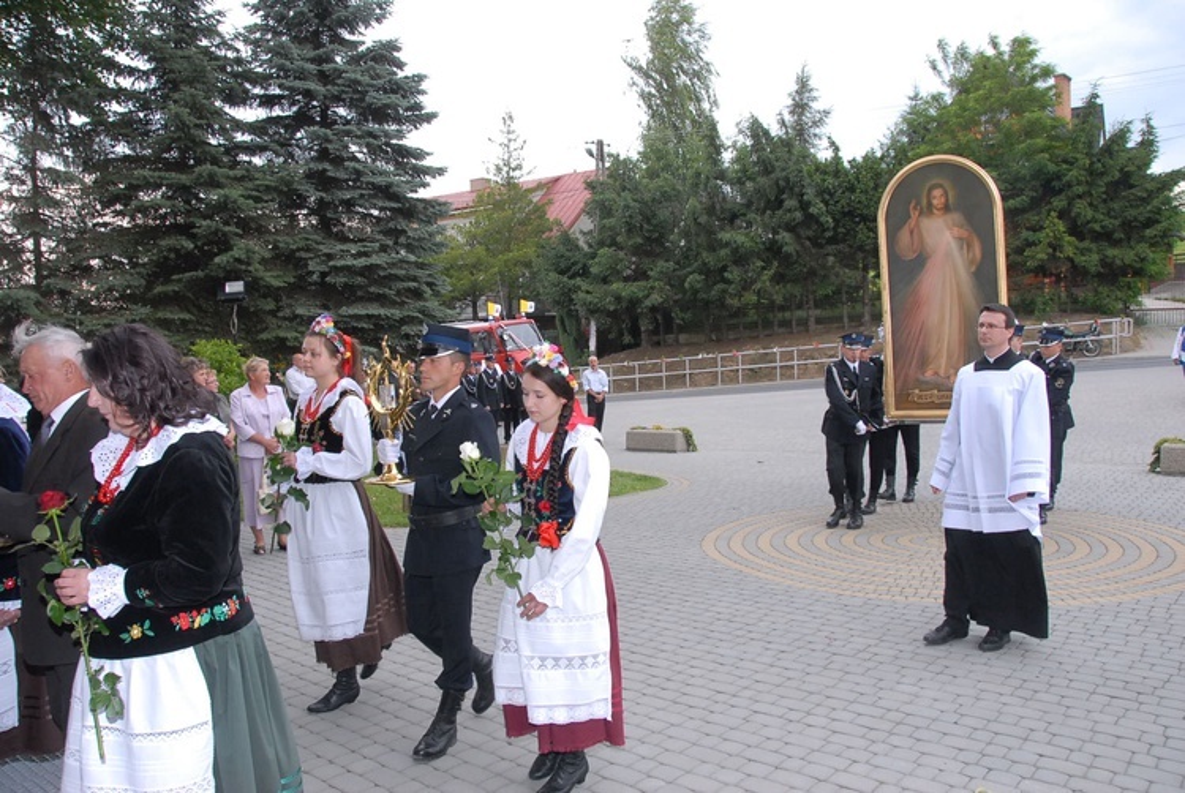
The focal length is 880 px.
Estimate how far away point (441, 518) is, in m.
4.387
